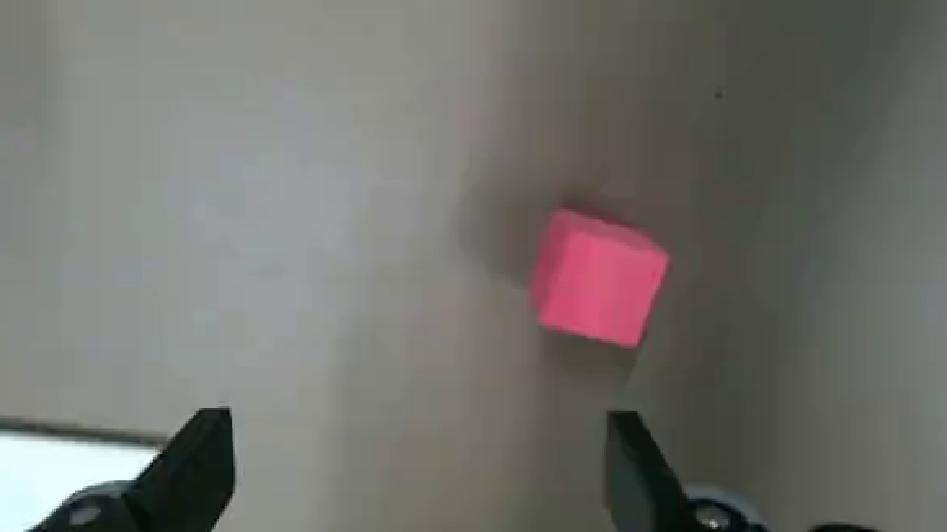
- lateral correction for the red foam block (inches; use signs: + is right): 3.3
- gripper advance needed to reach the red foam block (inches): 8.0
